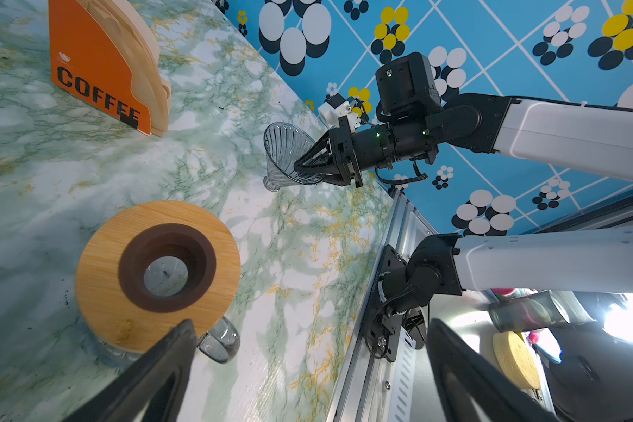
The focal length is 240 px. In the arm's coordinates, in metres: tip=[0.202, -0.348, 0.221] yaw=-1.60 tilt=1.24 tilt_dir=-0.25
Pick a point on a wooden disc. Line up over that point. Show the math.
Wooden disc: pixel (131, 327)
Going straight down, the gripper lands at: (187, 379)
Offset right in the picture: about -0.059 m
Offset up in the picture: about 0.013 m
Picture right, in the arm's axes = (cos(yaw), sin(yaw)) = (cos(-1.60), sin(-1.60)) = (-0.029, -1.000)
Picture up, in the arm's axes = (-sin(yaw), cos(yaw)) = (1.000, -0.029)
Move = offset right * picture right + offset up * picture up = -0.059 * (-0.029, -1.000) + 0.013 * (1.000, -0.029) = (0.015, 0.059) m
New position = tip + move = (0.202, -0.348) + (0.015, 0.059) = (0.217, -0.289) m
Length of the move = sqrt(0.015^2 + 0.059^2) = 0.061 m
Lined up to begin with (within 0.02 m)? 0.061 >= 0.02, so no
